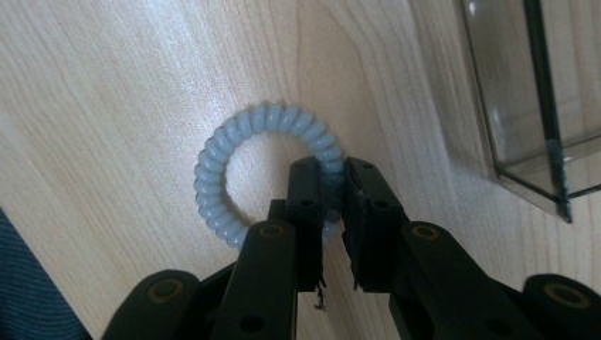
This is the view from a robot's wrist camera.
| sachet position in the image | no sachet visible |
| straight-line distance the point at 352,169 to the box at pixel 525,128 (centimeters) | 6.1 |
